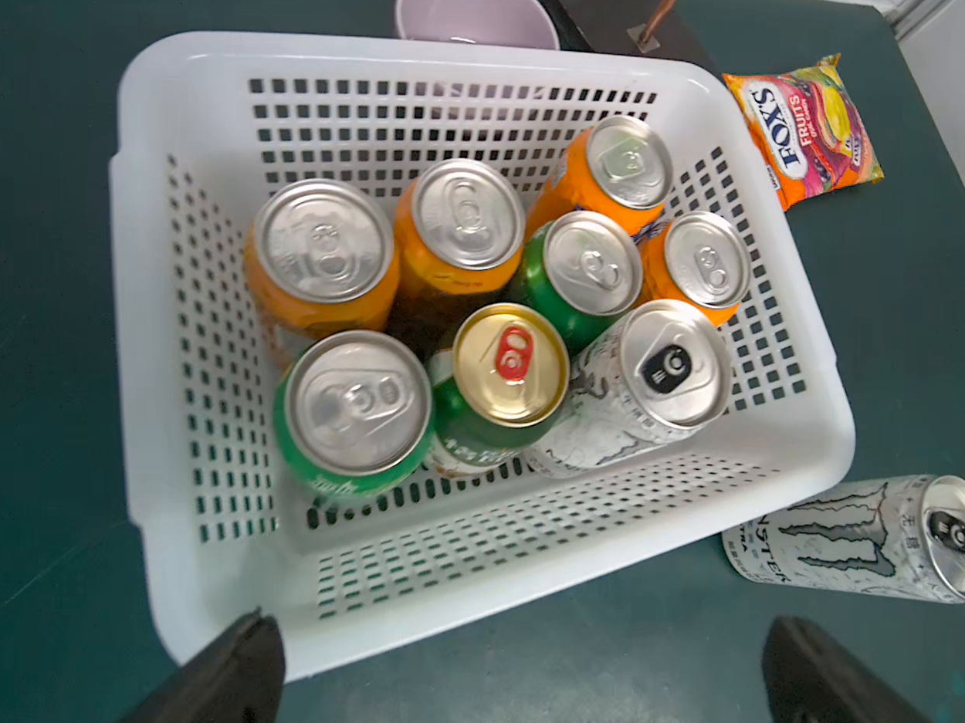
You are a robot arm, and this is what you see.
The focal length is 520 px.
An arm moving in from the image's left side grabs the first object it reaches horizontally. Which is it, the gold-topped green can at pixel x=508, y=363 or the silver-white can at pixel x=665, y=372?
the gold-topped green can
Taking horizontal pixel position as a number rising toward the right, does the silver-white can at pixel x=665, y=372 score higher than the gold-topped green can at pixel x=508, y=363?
yes
